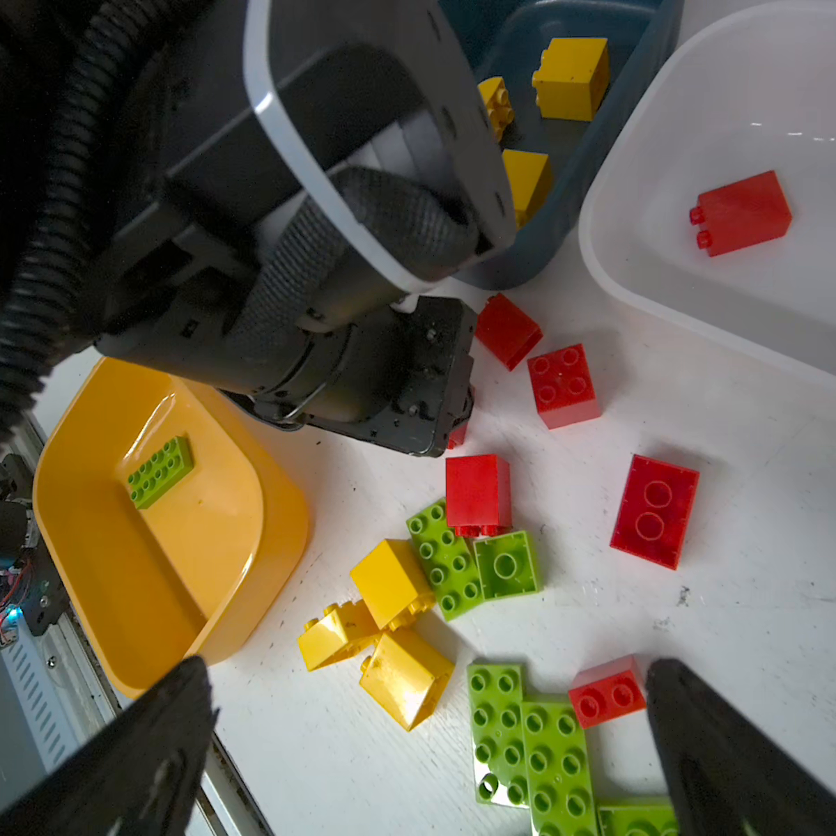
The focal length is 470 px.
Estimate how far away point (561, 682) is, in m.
0.260
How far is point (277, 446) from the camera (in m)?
0.379
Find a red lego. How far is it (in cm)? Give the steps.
Position in the image: (743, 216)
Edge pixels: (729, 185), (750, 245)
Size in the image = √((750 - 729)² + (245 - 185)²) = 64 px
True size ≈ 3.6 cm
Distance from the camera = focal length · true size / size in the image = 470 · 3.6 / 64 = 26.4 cm
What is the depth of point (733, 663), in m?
0.231
